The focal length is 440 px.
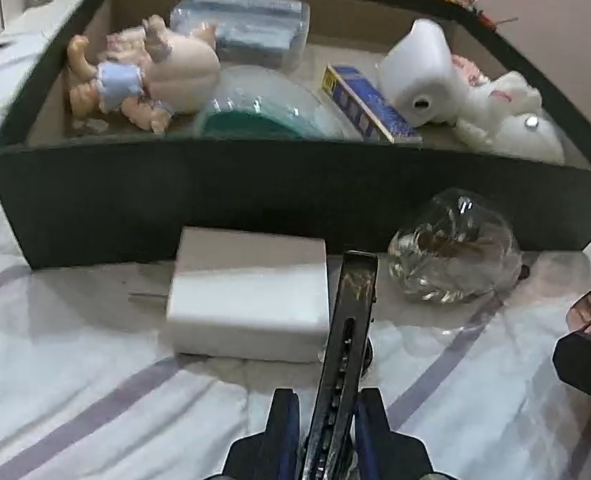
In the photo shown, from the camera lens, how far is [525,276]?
0.183 m

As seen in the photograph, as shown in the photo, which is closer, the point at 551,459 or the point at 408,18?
the point at 551,459

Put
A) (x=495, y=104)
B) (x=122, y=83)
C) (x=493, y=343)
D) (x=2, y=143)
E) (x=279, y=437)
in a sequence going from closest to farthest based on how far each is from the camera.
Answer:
(x=279, y=437), (x=2, y=143), (x=493, y=343), (x=122, y=83), (x=495, y=104)

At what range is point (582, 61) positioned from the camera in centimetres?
139.2

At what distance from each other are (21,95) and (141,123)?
74 mm

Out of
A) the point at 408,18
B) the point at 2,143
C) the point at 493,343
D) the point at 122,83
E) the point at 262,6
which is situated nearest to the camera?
the point at 2,143

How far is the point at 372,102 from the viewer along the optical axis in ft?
0.749

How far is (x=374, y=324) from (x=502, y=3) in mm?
1564

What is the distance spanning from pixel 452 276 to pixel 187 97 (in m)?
0.148

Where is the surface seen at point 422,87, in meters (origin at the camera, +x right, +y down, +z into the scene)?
(0.067, -0.084, 0.220)

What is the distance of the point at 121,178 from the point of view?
0.125m

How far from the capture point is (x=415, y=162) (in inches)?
5.58

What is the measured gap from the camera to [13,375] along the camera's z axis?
0.115 m

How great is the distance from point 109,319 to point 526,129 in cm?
21.2

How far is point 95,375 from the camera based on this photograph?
4.80 inches

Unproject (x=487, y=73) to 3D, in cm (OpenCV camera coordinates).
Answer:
(14.1, -13.0, 28.9)

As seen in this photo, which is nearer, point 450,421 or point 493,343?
point 450,421

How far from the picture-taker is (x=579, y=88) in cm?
148.6

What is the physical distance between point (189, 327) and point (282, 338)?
0.028 m

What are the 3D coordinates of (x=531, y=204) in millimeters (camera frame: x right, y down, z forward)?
(101, -18, 168)

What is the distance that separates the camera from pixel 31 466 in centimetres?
9.8

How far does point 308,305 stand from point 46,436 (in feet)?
0.301

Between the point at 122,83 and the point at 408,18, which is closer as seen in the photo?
the point at 122,83
